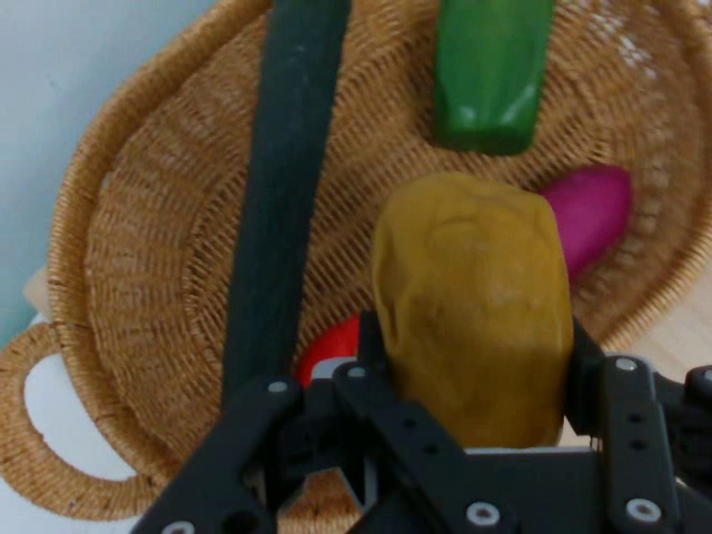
Query: Could you estimate how far the cucumber at pixel [285, 199] is from the camera?
Result: 31.3 cm
Query: Could you estimate how far the potato at pixel [473, 323] is from the camera?
Result: 15.2 cm
Query: Could you estimate how far point [544, 433] is from the camera?
Result: 15.9 cm
Query: Could you estimate how far point [455, 211] is from the camera?
Result: 16.7 cm
Query: Could you estimate how far point [599, 164] is from the camera?
Result: 38.1 cm
